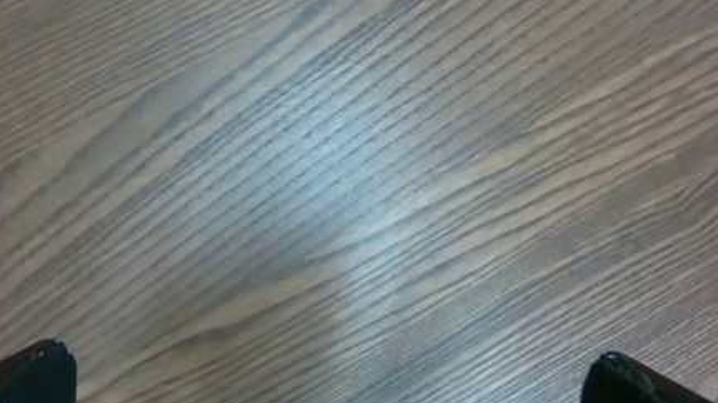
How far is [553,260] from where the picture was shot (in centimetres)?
29.8

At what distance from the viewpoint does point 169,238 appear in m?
0.28

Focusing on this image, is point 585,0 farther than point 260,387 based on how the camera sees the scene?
Yes

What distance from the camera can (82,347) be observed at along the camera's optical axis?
26.9 cm

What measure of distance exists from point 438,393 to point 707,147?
205 mm

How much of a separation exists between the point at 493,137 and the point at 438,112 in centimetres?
3.3

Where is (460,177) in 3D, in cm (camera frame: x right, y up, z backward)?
(5.5, 1.3, -29.7)

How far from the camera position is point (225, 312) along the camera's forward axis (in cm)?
27.8

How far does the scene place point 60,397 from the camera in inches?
3.57

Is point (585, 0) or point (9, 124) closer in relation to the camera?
point (9, 124)

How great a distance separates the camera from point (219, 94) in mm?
287

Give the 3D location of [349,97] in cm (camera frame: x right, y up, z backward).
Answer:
(-0.6, 5.7, -29.4)

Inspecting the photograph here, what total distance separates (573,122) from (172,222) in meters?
0.23

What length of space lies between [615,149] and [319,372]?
0.20 metres

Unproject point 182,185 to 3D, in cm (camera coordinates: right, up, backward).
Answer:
(-9.3, 0.8, -28.1)

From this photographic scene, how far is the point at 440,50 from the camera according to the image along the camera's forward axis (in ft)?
0.99

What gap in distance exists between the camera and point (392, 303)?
0.942 feet

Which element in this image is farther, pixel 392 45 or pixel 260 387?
pixel 392 45

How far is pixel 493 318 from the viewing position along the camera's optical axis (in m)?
0.29

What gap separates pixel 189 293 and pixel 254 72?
0.12 meters

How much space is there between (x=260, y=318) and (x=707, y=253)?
0.808ft
